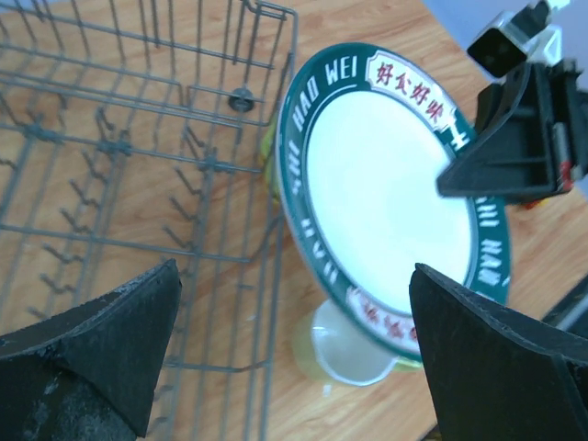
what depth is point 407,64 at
27.2 cm
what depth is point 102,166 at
46.0 cm
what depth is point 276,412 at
40.6 cm
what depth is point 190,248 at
44.9 cm
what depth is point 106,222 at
43.6 cm
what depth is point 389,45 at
67.2 cm
